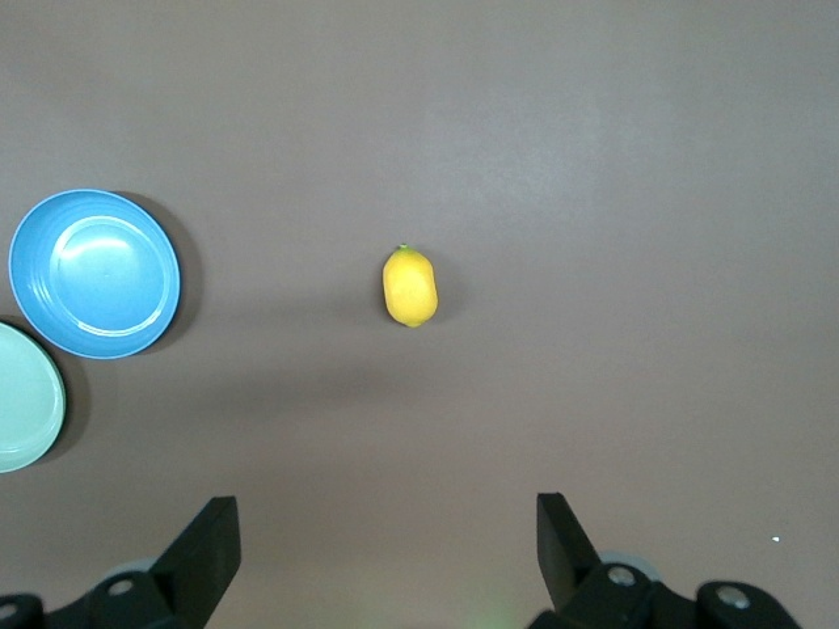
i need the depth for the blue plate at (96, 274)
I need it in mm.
600 mm from the camera.
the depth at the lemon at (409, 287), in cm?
54.8 cm from the camera.
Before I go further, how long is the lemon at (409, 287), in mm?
It's about 93 mm long.
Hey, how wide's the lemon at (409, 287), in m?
Something like 0.058 m.
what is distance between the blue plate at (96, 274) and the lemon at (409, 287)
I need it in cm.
Roughly 37.9 cm.
